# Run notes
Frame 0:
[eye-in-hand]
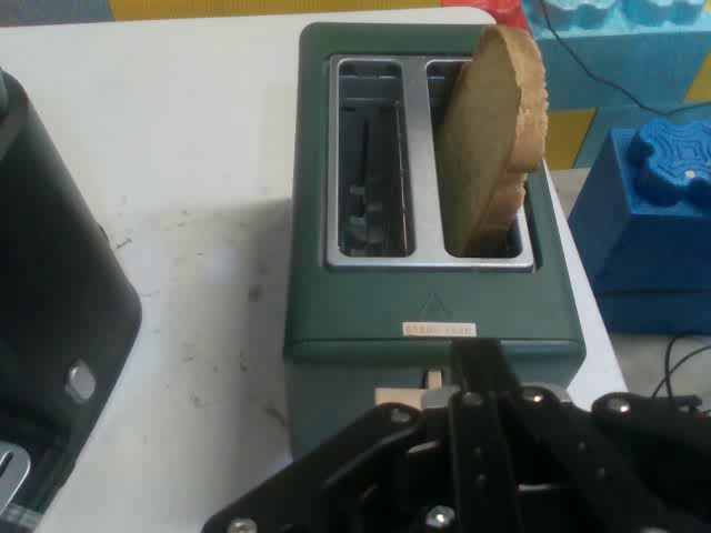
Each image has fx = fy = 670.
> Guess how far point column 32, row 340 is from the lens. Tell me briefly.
Approximately 32.7 centimetres.
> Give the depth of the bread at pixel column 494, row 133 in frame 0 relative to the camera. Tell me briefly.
31.1 centimetres from the camera.
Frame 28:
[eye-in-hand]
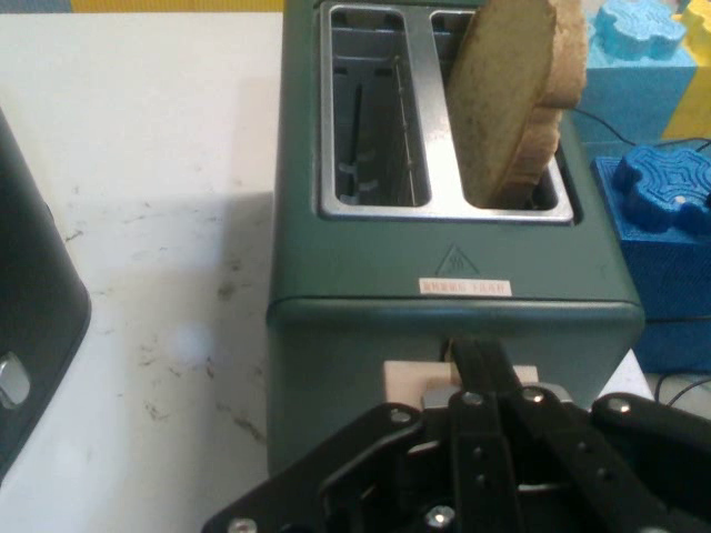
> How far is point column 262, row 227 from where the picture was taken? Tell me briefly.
Approximately 44.2 centimetres.
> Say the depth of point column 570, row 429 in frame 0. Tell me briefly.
Maybe 12.3 centimetres.
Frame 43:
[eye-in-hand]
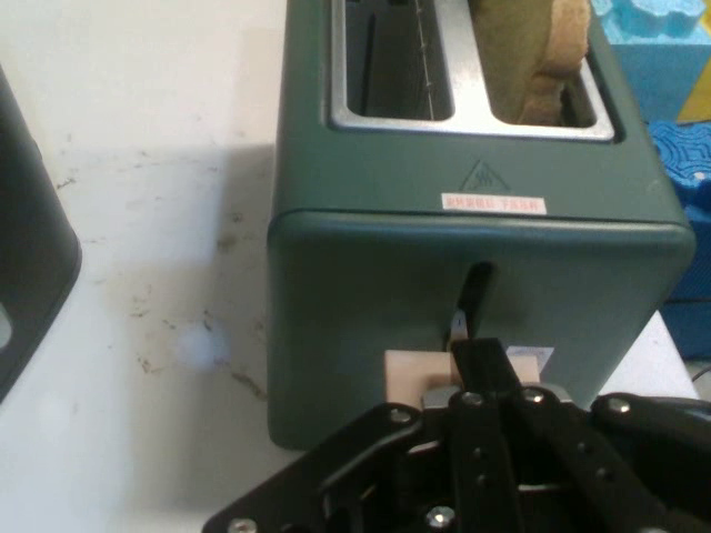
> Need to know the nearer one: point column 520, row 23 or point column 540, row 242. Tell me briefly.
Point column 540, row 242 is nearer the lens.
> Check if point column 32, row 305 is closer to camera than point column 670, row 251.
no
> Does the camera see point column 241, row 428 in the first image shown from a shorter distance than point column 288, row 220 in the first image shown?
yes
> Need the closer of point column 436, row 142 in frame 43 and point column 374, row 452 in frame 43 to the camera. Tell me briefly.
Point column 374, row 452 in frame 43, I think.
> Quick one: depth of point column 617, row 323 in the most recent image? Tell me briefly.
Roughly 22.5 centimetres.
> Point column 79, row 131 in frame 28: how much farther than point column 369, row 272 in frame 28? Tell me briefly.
Point column 79, row 131 in frame 28 sits 26.4 centimetres further back.
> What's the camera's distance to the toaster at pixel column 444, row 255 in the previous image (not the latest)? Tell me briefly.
Approximately 22.9 centimetres.
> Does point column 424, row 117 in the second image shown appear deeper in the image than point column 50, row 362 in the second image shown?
no
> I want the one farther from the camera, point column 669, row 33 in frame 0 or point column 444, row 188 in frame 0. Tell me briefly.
The farther one is point column 669, row 33 in frame 0.
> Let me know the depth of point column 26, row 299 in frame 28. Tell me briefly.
31.2 centimetres.
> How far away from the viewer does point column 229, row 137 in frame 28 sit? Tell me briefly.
49.7 centimetres from the camera.
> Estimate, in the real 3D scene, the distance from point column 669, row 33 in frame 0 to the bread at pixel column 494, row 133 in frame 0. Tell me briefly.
About 91.4 centimetres apart.
